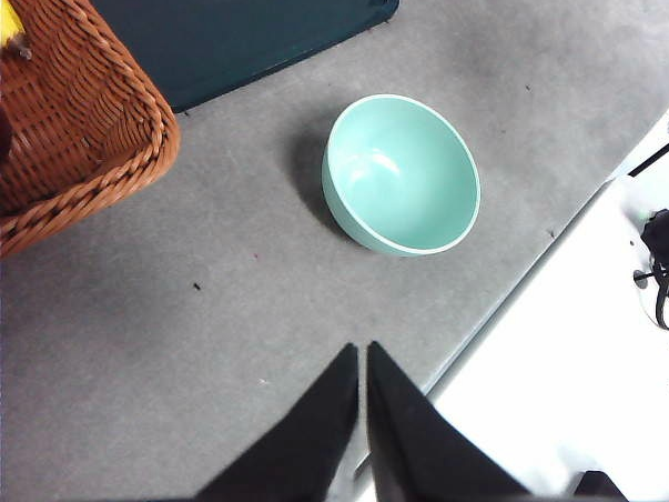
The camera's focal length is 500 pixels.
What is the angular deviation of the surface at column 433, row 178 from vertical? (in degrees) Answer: 43 deg
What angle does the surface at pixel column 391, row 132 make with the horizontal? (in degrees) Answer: 68 deg
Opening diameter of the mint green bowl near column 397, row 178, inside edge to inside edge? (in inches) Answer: 4.5in
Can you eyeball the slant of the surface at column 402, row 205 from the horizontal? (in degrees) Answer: 21 deg
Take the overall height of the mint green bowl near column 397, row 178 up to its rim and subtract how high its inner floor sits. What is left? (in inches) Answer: 2.0in
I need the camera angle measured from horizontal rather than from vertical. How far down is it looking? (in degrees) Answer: 61 deg
